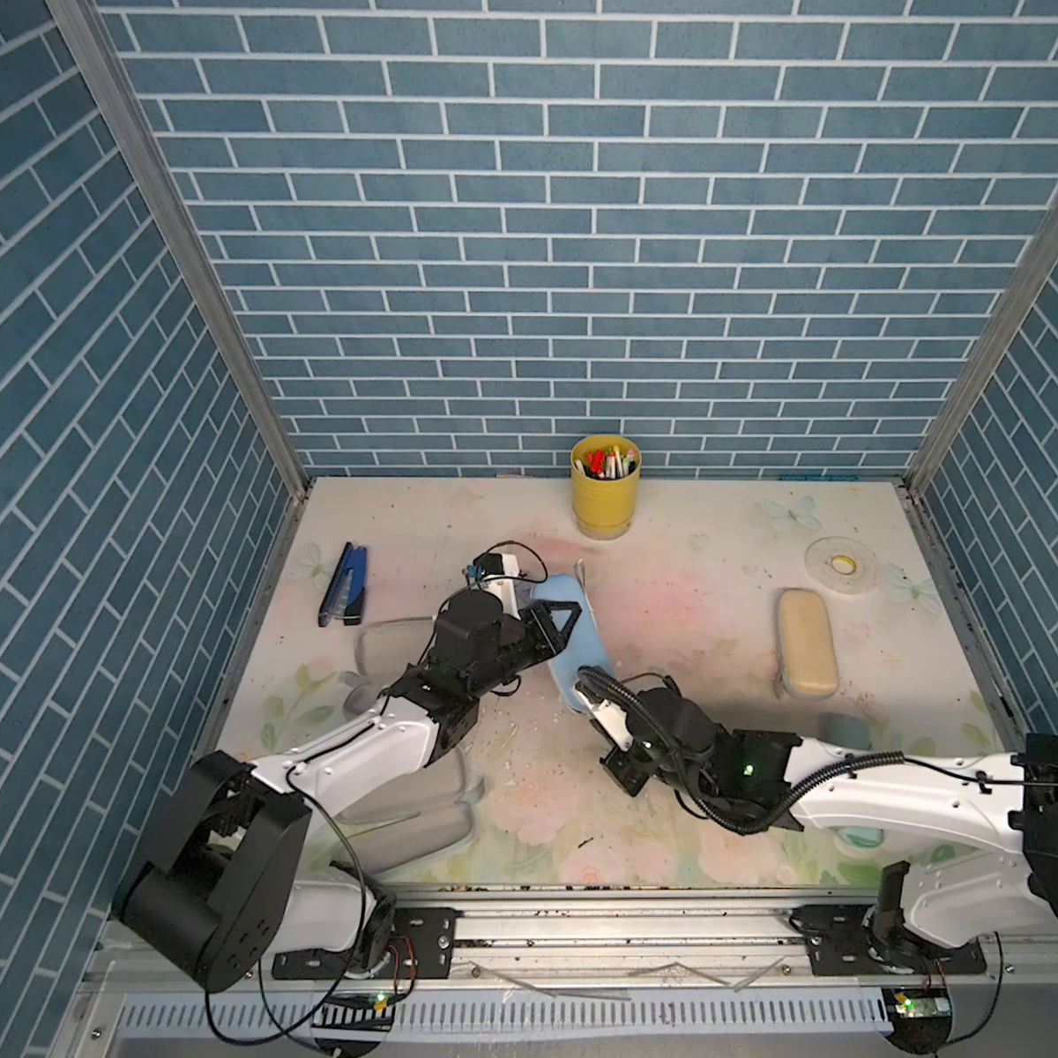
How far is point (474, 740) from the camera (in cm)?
91.3
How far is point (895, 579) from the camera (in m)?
1.103
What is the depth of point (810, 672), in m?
0.944
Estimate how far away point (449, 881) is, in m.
0.801
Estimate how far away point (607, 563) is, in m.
1.116
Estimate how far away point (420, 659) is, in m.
0.705
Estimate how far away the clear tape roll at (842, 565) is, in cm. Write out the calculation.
Actual span ≈ 12.3 cm
Opposite edges: (805, 565), (878, 565)
Span in the image = 878 − 805 = 73 px
Focal length ≈ 650 px
Distance = focal length × actual span / span in the image = 650 × 12.3 / 73 = 109.5 cm
